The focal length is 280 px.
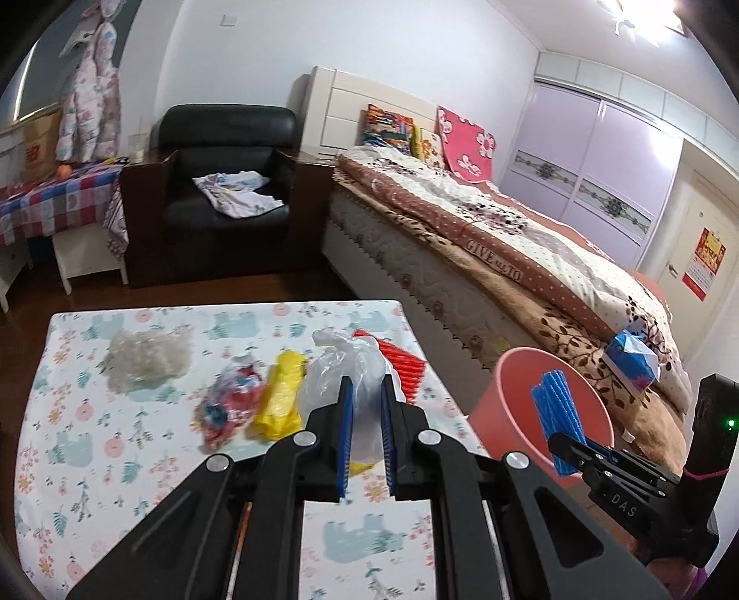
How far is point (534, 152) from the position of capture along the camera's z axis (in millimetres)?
2319

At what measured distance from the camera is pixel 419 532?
0.184 metres

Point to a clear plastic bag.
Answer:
(344, 369)

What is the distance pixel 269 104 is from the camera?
131.5 centimetres

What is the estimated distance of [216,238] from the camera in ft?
3.303

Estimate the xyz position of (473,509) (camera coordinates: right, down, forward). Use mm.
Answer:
(23, 42, 48)

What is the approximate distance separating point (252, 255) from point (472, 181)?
1.668 metres

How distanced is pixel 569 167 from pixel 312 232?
261.7 cm

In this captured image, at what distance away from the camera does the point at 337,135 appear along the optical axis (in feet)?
5.049

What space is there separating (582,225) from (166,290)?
3210 mm

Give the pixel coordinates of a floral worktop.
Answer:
(93,461)

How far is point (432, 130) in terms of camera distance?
5.961 feet

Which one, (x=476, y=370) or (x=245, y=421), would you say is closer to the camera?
(x=245, y=421)

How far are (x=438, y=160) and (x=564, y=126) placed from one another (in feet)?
5.619

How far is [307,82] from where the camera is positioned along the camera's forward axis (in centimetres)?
132.4

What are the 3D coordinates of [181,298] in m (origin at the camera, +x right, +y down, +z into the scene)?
(-0.781, -0.060, 1.011)

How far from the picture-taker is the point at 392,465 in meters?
0.070

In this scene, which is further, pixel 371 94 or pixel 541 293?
pixel 371 94

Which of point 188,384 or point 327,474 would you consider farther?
point 188,384
